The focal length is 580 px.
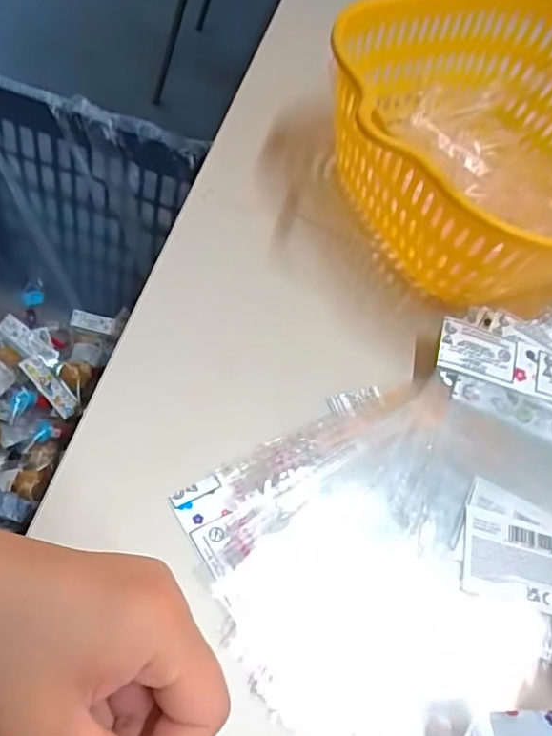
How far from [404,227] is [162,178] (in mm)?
681

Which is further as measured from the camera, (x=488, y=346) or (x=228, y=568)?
(x=488, y=346)

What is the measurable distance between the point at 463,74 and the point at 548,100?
5.9cm

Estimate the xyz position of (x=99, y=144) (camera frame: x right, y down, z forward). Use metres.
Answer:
(-0.272, -0.326, 0.908)

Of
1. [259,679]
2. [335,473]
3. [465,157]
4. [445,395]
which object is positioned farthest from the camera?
[465,157]

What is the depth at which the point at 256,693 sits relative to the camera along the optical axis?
0.721 ft

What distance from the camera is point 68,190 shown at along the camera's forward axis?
1.00 metres

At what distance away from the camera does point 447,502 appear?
0.28 metres

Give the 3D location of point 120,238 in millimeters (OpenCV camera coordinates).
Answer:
(-283, -221, 1054)

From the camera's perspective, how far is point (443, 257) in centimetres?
32.6

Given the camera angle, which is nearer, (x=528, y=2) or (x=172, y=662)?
(x=172, y=662)

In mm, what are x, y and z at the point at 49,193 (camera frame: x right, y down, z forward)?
(-393, -290, 1007)

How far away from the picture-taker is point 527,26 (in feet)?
1.45

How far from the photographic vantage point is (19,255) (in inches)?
41.31

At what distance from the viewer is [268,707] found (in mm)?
218

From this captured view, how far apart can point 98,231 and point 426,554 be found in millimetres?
947

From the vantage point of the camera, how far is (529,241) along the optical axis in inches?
11.52

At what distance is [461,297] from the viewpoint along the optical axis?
0.35 m

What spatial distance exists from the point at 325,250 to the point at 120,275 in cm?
83.5

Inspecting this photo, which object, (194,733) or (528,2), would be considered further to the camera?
(528,2)

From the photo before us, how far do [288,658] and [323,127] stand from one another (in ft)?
1.10

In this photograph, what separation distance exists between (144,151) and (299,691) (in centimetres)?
84.6

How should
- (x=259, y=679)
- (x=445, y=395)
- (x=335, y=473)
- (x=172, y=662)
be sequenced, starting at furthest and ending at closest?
(x=445, y=395) → (x=335, y=473) → (x=259, y=679) → (x=172, y=662)
